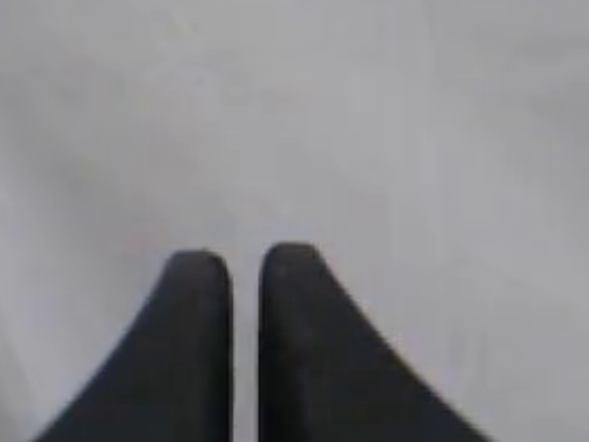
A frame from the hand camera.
Question: Is it more than 140 centimeters from the camera to point <180, 28>?
Answer: no

Question: What's the z-distance of point <533, 187> from the camera? Tell me briefly.
Answer: I'd say 66.5 centimeters.

Question: Estimate depth: point <141, 381>. Tell me briefly.
Answer: Its depth is about 8.9 centimeters.

Question: Is it more than 30 centimeters from the camera to point <551, 109>?
Answer: yes

Question: How far is point <71, 137> from where the picture was taken? Tell me briefly.
Answer: 70.8 centimeters, roughly.

